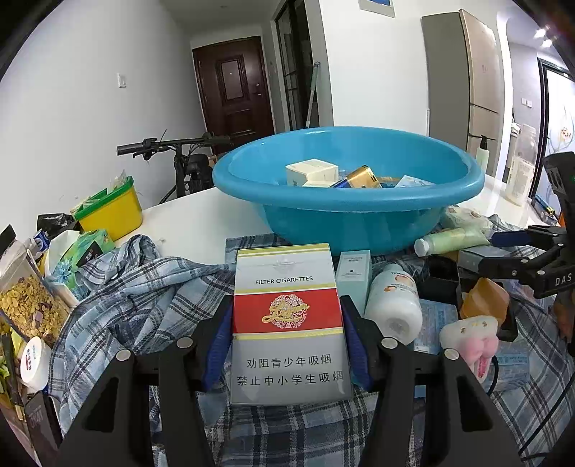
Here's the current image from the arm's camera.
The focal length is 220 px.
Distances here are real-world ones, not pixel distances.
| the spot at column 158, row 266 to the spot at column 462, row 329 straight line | 27.0 centimetres. |
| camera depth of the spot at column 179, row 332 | 15.6 centimetres. |
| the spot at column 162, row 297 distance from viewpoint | 17.9 centimetres. |
